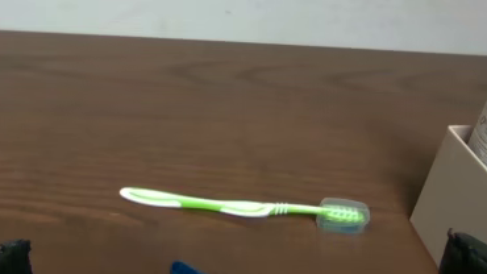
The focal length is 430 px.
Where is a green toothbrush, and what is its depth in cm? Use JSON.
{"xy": [344, 216], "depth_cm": 31.4}
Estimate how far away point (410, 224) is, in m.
0.338
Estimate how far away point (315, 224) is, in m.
0.330
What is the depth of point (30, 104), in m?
0.449
